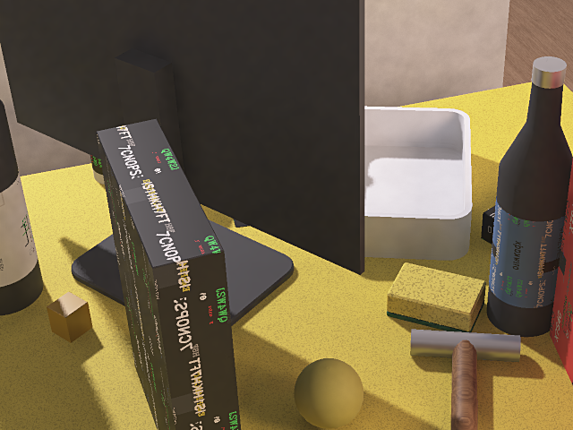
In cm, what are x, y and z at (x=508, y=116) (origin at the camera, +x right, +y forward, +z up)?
(30.6, 151.6, 13.6)

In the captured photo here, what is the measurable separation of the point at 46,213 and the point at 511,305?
59.0 centimetres

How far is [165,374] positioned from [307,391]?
18.4 centimetres

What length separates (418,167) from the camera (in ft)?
4.643

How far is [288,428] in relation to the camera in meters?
1.063

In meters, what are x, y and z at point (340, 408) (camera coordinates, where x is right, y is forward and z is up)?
(0.050, 1.022, -0.179)

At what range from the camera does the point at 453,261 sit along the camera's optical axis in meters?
1.262

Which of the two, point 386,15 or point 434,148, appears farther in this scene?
point 386,15

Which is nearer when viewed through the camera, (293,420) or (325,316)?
(293,420)

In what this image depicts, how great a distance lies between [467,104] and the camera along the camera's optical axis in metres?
1.546

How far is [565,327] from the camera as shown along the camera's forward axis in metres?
1.098

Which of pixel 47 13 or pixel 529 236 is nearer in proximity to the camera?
pixel 529 236

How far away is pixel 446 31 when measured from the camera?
1.728 metres

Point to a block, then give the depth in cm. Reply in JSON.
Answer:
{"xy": [69, 317], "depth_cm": 115.8}

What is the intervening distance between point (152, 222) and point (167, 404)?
167 millimetres

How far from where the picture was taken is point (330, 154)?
1009 mm

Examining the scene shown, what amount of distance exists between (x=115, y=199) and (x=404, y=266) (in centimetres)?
38.5

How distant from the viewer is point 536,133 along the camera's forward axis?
1.035 m

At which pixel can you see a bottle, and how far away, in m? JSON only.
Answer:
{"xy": [531, 210], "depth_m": 1.060}
